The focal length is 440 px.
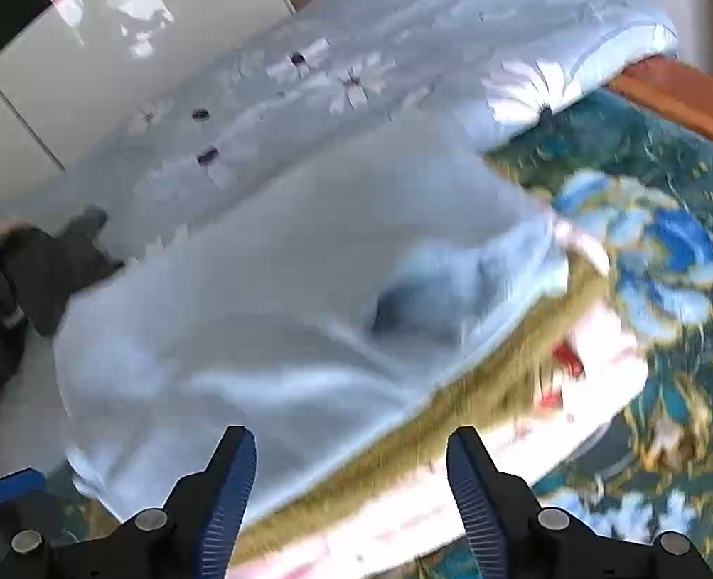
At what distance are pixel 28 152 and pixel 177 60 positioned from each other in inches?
24.31

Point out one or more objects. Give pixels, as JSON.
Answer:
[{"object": "light blue garment", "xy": [279, 319]}]

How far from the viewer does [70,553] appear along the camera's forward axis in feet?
0.193

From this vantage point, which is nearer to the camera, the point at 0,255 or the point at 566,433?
the point at 566,433

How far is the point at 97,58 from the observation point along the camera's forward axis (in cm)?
111.4

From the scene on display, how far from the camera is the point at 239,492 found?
0.311ft

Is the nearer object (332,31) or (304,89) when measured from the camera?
(304,89)

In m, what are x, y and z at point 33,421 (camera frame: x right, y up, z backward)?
(-0.400, -0.155, -0.414)

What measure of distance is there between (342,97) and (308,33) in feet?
1.539

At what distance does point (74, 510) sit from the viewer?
340mm

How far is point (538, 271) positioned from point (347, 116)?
38.5 centimetres

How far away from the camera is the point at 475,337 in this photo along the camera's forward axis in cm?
14.0

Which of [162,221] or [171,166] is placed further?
[171,166]

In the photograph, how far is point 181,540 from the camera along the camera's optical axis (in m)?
0.067

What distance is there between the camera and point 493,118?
38.0cm

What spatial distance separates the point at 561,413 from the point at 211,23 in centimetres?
151.2

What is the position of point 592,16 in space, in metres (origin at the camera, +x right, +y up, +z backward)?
(0.285, 0.338, -0.398)

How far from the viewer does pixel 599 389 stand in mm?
209
